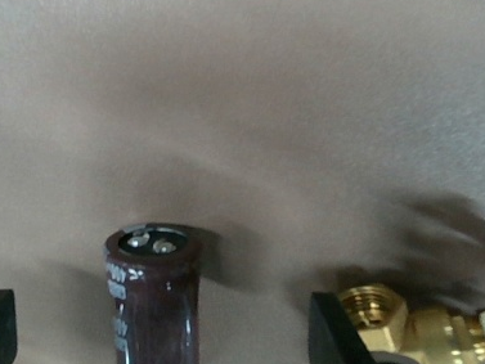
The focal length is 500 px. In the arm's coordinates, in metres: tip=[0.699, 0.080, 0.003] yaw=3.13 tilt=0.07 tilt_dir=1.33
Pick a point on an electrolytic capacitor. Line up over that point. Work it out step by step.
Electrolytic capacitor: pixel (149, 326)
Where the gripper would land: (161, 318)
Gap right in the picture ≈ -0.002 m
Gap up in the picture ≈ 0.009 m
Picture right, in the arm's axes = (cos(yaw), sin(yaw)) = (cos(3.13), sin(3.13)) = (-1.000, 0.012)
Picture up, in the arm's axes = (-sin(yaw), cos(yaw)) = (-0.012, -1.000)
Move = gap right × picture right + gap up × picture up = -0.002 × (-1.000, 0.012) + 0.009 × (-0.012, -1.000) = (0.002, -0.009) m
New position = tip + move = (0.699, 0.080) + (0.002, -0.009) = (0.701, 0.071) m
Length of the move = √(0.002² + (-0.009)²) = 0.009 m
Lined up before moving (within 0.02 m)? 0.009 < 0.02, so yes
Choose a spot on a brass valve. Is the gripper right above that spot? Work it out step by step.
Brass valve: pixel (420, 331)
Where the gripper would land: (161, 318)
Gap right in the picture ≈ 0.078 m
Gap up in the picture ≈ 0.004 m
Picture right, in the arm's axes = (cos(yaw), sin(yaw)) = (cos(3.13), sin(3.13)) = (-1.000, 0.012)
Picture up, in the arm's axes = (-sin(yaw), cos(yaw)) = (-0.012, -1.000)
Move = gap right × picture right + gap up × picture up = 0.078 × (-1.000, 0.012) + 0.004 × (-0.012, -1.000) = (-0.078, -0.003) m
New position = tip + move = (0.699, 0.080) + (-0.078, -0.003) = (0.621, 0.077) m
Length of the move = √((-0.078)² + (-0.003)²) = 0.078 m
Lined up (within 0.02 m)? 0.078 ≥ 0.02, so no
